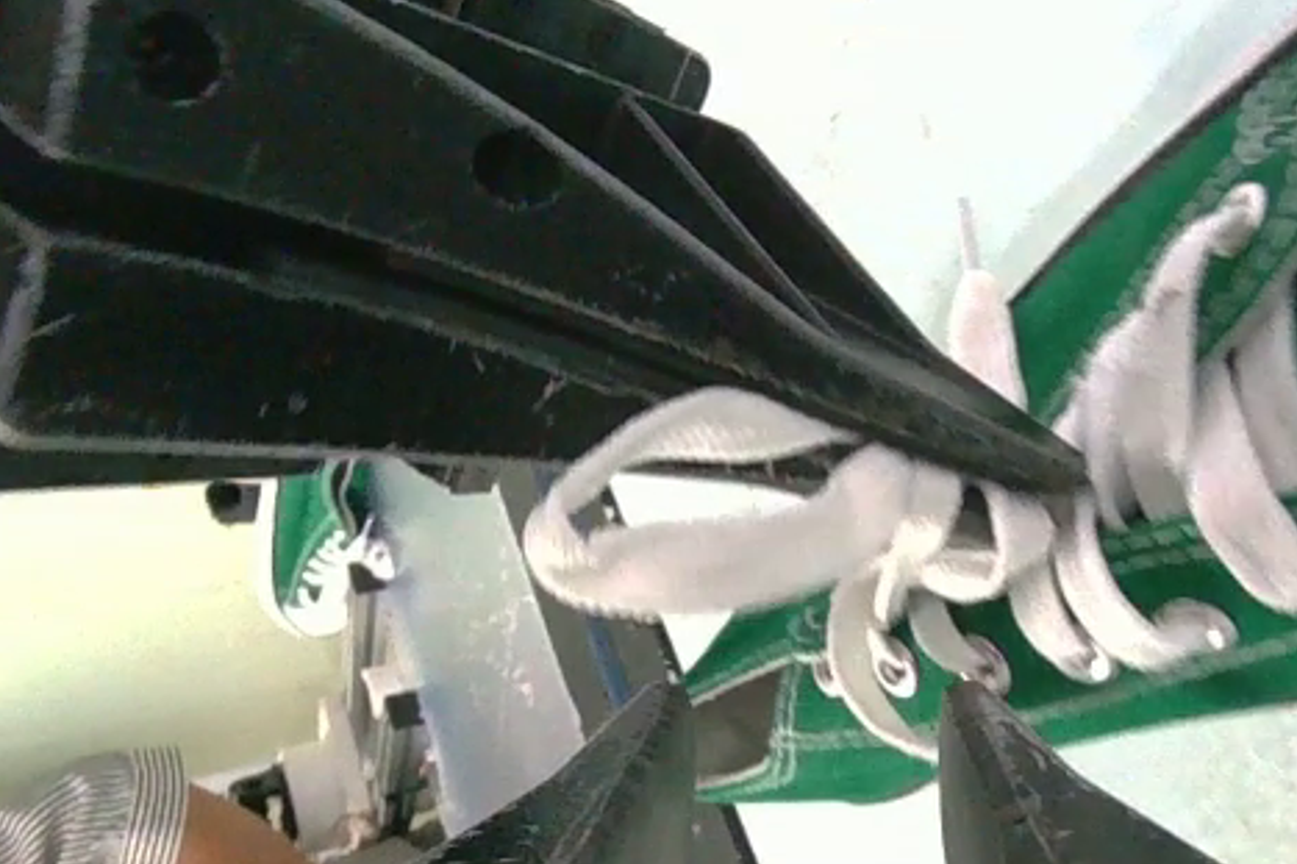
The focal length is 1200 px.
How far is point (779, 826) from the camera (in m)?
0.404
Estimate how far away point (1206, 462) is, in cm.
14.2
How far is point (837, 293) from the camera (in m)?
0.172
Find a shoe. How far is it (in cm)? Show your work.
Location: (312, 504)
Opposite edges: (261, 547), (366, 551)
Size in pixels = sqrt((366 - 261)^2 + (551 - 547)^2) = 105 px
Real size ≈ 8.8 cm
Depth = focal length * real size / size in pixels = 1200 * 8.8 / 105 = 100.6 cm
